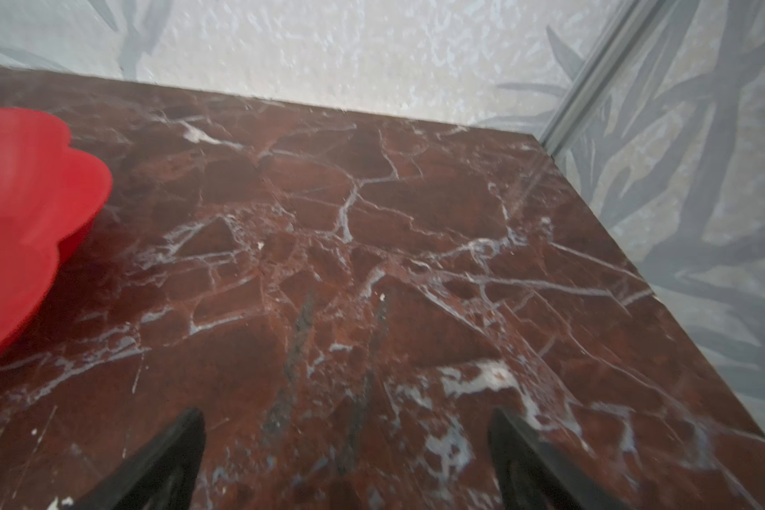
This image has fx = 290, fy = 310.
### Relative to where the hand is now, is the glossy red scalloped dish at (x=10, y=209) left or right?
left

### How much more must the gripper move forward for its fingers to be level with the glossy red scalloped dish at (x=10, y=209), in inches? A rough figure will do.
6 inches

